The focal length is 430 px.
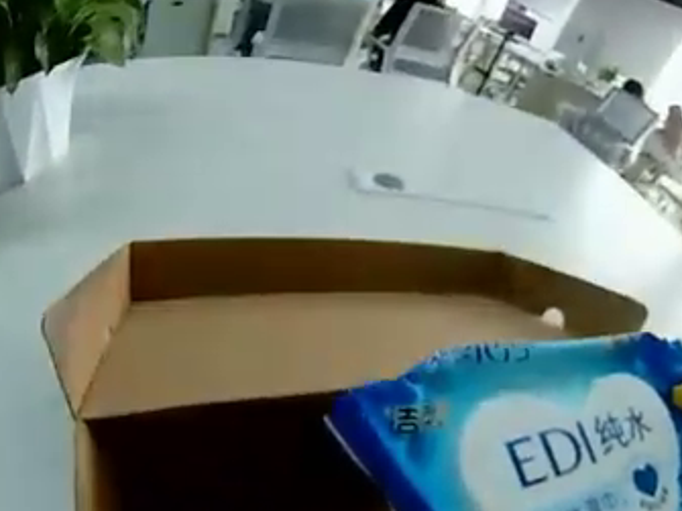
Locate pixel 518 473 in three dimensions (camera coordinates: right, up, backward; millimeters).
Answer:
(55, -69, -116)

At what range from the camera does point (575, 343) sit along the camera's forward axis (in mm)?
157

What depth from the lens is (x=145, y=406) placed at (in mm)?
144

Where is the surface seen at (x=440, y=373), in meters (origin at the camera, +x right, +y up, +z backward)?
(0.033, -0.039, -0.137)

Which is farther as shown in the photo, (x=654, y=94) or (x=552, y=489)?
(x=654, y=94)

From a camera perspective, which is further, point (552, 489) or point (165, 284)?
point (165, 284)

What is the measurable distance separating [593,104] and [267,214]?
3.200 meters

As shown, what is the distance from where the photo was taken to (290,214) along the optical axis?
42.3 cm

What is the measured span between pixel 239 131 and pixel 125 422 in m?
0.484

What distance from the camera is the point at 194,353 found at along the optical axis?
19.4 cm

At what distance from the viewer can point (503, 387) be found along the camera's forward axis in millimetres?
138

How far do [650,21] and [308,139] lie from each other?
553.6 cm

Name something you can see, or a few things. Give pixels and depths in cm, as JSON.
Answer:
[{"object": "open shoe box", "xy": [267, 363], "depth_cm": 18.7}, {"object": "blue wet-wipe pack", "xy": [542, 475], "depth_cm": 11.6}, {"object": "white round table", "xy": [247, 153], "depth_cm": 51.3}]

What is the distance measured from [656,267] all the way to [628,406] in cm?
55.8

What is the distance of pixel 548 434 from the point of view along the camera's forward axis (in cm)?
12.7

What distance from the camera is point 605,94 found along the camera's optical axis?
2640 mm

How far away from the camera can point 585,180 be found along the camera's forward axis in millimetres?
771

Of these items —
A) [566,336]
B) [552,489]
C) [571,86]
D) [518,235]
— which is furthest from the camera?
[571,86]
